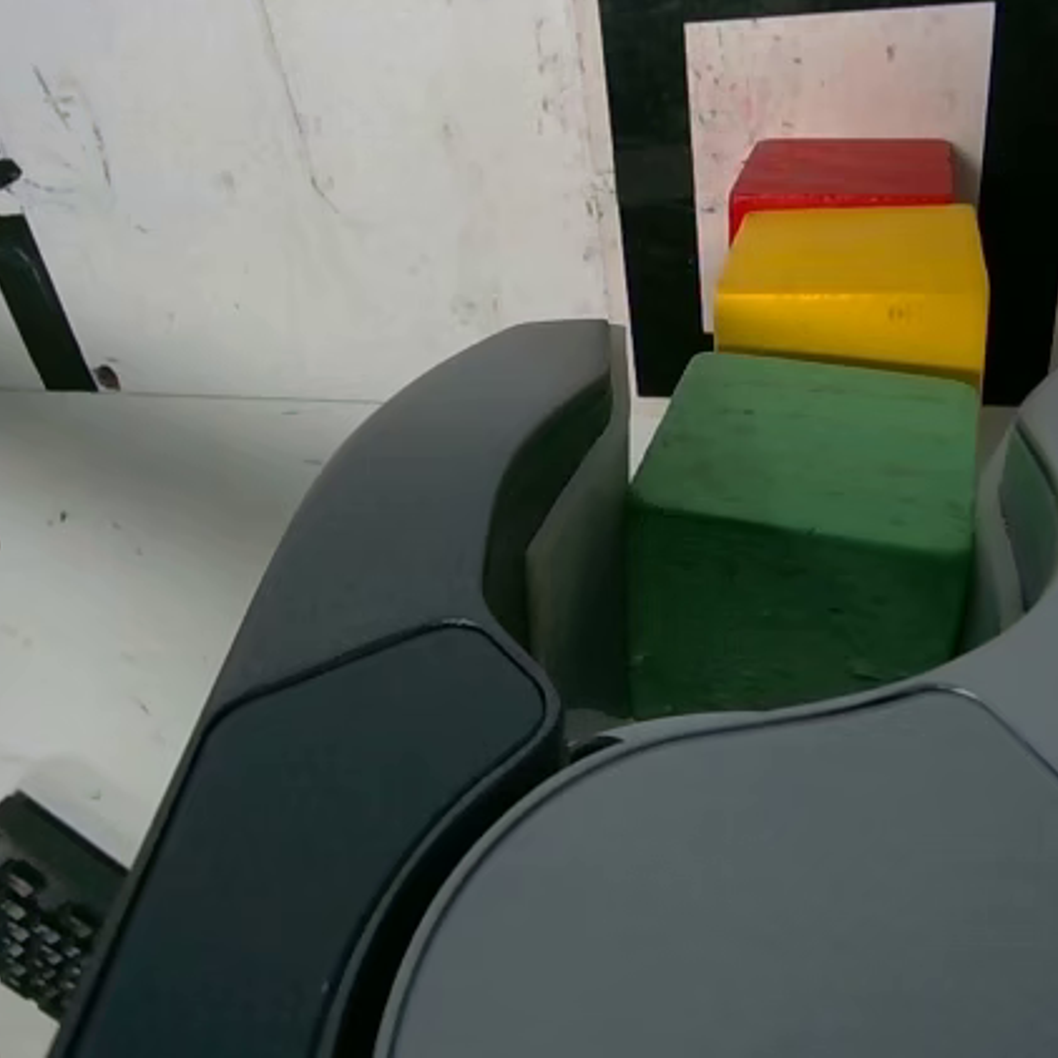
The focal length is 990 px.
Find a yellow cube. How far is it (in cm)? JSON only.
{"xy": [835, 285], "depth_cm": 14.2}
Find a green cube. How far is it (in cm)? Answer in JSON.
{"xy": [830, 591], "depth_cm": 10.8}
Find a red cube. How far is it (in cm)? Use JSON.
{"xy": [785, 177], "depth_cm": 18.5}
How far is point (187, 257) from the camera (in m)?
0.265
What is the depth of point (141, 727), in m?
0.387
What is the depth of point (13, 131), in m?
0.258
